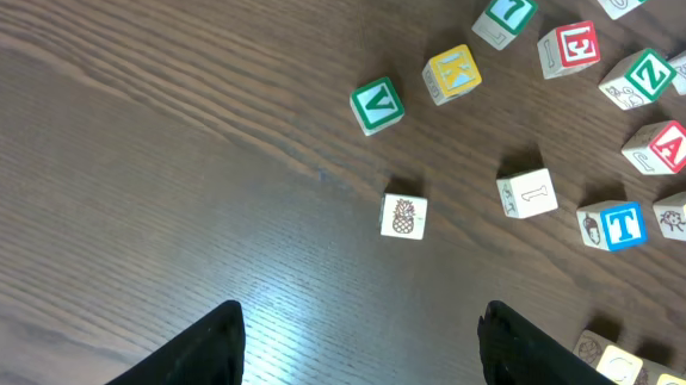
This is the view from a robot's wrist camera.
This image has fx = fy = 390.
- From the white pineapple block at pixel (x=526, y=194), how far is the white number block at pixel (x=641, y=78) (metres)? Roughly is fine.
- Approx. 0.12 m
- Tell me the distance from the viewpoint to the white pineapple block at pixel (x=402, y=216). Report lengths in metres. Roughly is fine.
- Approx. 0.28 m
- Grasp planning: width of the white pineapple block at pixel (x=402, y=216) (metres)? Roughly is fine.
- Approx. 0.03 m
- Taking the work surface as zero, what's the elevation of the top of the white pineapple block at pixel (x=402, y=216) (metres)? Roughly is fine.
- Approx. 0.03 m
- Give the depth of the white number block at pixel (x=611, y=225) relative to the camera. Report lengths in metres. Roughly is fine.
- Approx. 0.28 m
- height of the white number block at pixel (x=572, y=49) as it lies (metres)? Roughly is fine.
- Approx. 0.03 m
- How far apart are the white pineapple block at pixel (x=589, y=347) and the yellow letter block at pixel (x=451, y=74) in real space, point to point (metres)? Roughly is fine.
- Approx. 0.23 m
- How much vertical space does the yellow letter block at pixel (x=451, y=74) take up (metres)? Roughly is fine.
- Approx. 0.03 m
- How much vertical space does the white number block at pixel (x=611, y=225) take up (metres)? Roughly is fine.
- Approx. 0.03 m
